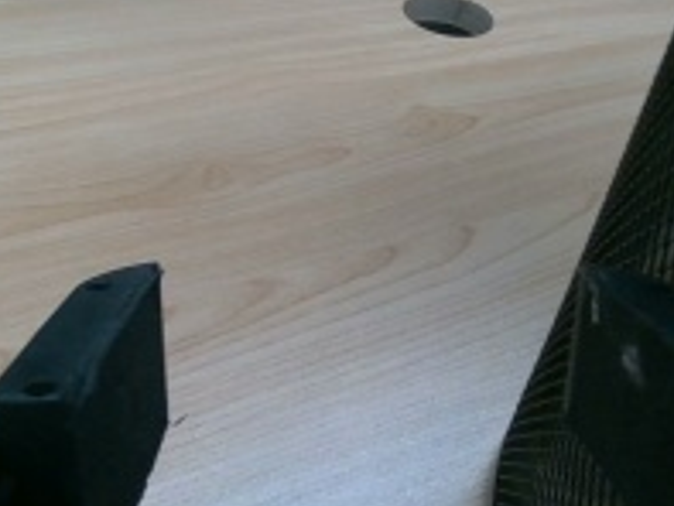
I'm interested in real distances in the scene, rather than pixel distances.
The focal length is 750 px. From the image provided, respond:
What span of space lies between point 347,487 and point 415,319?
6.7 centimetres

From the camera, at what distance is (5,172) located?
0.269m

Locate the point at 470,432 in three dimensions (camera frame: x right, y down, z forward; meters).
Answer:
(0.039, 0.053, 0.218)

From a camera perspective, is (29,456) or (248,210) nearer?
(29,456)

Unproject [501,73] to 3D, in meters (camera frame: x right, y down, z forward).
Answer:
(0.080, -0.088, 0.372)

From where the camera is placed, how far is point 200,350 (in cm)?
22.4

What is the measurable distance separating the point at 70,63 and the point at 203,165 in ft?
0.302

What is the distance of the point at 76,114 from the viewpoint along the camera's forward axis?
300 mm

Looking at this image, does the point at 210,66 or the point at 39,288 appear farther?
the point at 210,66

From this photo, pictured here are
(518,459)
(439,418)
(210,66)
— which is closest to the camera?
(518,459)

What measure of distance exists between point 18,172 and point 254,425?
13.8 cm

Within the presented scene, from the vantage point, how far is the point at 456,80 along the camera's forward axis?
0.361 m

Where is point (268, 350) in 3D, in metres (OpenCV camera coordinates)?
(-0.021, 0.030, 0.228)

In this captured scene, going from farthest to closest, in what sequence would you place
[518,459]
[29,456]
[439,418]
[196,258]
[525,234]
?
1. [525,234]
2. [196,258]
3. [439,418]
4. [518,459]
5. [29,456]

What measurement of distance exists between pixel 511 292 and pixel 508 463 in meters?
0.078

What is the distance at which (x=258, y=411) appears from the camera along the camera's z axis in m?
0.212

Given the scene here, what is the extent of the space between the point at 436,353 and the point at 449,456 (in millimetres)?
37

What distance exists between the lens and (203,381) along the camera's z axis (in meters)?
0.216

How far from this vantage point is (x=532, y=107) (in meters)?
0.353

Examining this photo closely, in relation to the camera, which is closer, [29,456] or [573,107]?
[29,456]

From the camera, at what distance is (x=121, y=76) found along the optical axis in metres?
0.324

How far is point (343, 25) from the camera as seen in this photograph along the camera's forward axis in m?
0.385

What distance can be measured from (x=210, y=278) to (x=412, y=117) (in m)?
0.134
